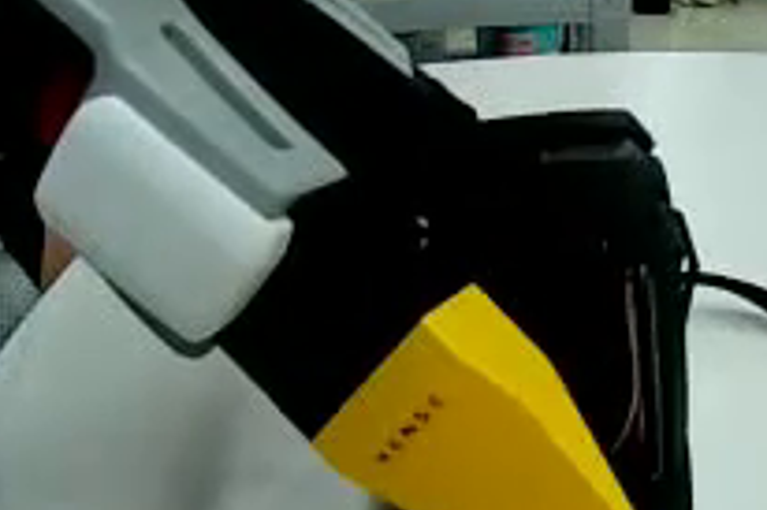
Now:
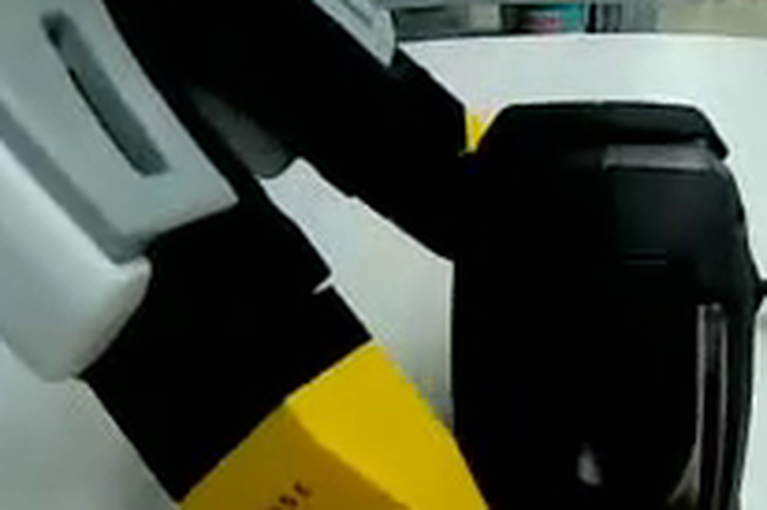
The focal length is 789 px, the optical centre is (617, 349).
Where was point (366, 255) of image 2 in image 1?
hidden
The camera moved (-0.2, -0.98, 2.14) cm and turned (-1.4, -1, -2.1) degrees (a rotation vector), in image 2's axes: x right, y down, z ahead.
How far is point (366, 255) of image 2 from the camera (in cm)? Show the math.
Match in image 1: hidden, so can't triangulate
Estimated depth ≈ 25.1 cm
